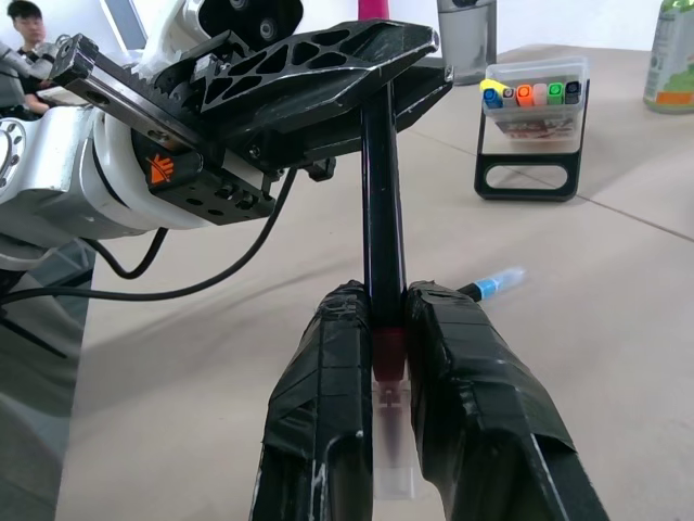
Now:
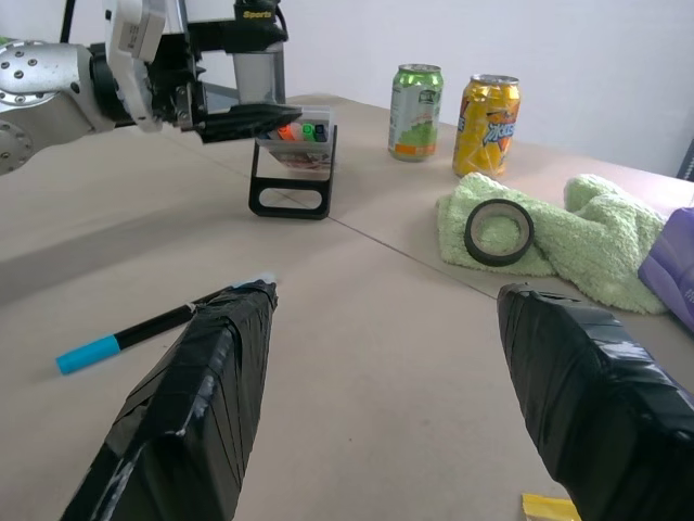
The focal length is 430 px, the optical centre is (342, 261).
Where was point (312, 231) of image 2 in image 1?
[560, 216]
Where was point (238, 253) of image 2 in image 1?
[471, 245]
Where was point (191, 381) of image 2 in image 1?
on the gripper
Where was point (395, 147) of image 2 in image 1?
[657, 96]
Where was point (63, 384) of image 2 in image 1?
hidden
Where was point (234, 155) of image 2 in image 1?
[447, 130]
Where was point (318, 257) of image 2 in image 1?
[573, 250]
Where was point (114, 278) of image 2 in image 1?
[346, 273]
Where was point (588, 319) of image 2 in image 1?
on the gripper
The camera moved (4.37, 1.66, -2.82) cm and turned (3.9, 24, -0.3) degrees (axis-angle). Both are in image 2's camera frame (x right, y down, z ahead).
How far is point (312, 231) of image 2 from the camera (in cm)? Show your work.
In image 1: (560, 216)
Lens distortion: small
Corrected for the turn = (560, 216) rotated by (-3.9, -24, 0.3) degrees = (363, 250)
Disparity in x = 363 - 312 = 51 px
Pixels from centre = 363 - 342 = 21 px
Depth = (focal length * move right - pixels from centre * move ahead) / disparity = (430 * 4.37 - 21 * (-2.82)) / 51 = (1879.1 - (-59.22)) / 51 = 1938.32 / 51 = 38.0 cm
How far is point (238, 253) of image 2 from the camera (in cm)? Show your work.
In image 1: (471, 245)
Lens distortion: small
Corrected for the turn = (471, 245) rotated by (-3.9, -24, 0.3) degrees = (287, 275)
Disparity in x = 287 - 238 = 49 px
Pixels from centre = 287 - 342 = -55 px
Depth = (focal length * move right - pixels from centre * move ahead) / disparity = (430 * 4.37 - (-55) * (-2.82)) / 49 = (1879.1 - 155.1) / 49 = 1724 / 49 = 35.2 cm
